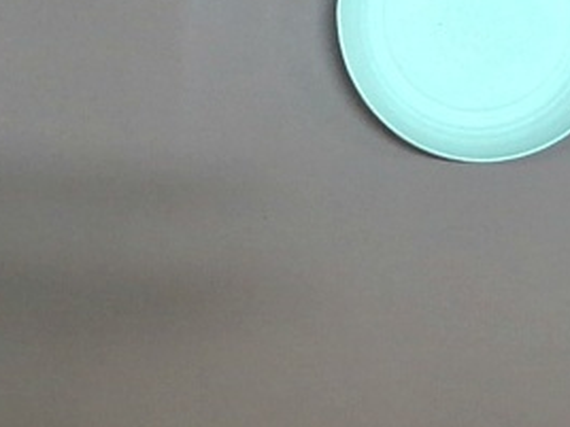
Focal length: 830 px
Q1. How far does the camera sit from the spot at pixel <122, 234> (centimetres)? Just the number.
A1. 65.5

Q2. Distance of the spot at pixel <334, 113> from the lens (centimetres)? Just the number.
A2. 63.7

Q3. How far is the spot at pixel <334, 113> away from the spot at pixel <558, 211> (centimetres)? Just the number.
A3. 19.4

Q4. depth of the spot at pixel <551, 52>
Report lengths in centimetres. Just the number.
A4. 62.4

